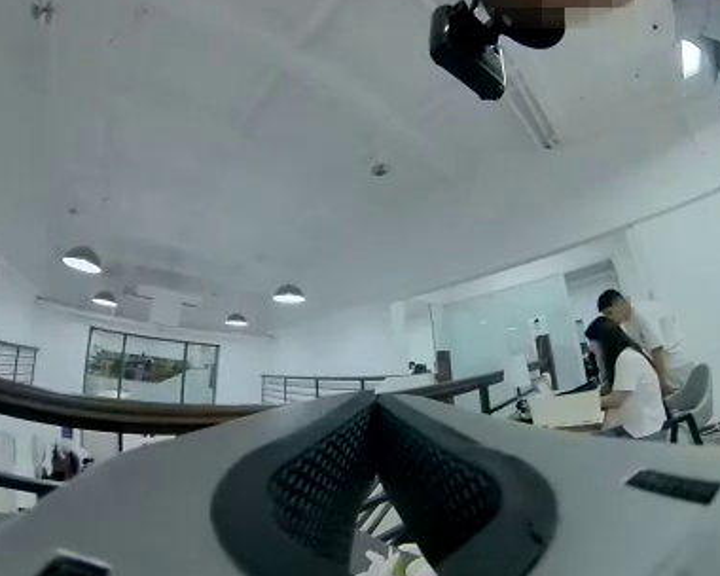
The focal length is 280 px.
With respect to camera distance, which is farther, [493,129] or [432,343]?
[432,343]

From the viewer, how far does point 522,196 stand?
10.051ft

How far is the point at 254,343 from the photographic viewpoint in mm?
7257

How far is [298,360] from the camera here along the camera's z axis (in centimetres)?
672.0

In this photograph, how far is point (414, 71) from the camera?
2.18 metres

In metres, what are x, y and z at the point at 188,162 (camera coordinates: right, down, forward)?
(-2.293, -1.592, 3.246)

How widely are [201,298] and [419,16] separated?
22.982 feet

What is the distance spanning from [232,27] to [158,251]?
5.17m

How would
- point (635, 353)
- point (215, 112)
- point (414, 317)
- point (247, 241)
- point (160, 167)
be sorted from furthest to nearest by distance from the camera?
point (414, 317) > point (247, 241) > point (160, 167) > point (215, 112) > point (635, 353)

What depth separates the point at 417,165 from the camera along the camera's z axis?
3.53 m

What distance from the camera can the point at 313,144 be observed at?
10.319ft

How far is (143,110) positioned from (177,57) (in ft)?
2.91

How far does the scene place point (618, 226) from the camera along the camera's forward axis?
2.24 meters

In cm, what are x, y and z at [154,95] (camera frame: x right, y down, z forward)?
(-220.9, -192.2, 223.7)

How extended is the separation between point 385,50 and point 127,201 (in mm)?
4541

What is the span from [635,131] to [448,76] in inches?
87.17

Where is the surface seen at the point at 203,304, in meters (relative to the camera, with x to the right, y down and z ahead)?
(-3.824, 0.461, 6.635)

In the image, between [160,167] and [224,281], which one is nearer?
[160,167]

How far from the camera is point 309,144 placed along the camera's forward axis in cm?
314.4

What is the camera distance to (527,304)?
186.23 inches

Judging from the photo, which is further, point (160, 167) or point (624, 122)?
point (160, 167)

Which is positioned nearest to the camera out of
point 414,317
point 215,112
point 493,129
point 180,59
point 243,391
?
point 180,59

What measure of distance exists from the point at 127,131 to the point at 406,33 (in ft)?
10.90
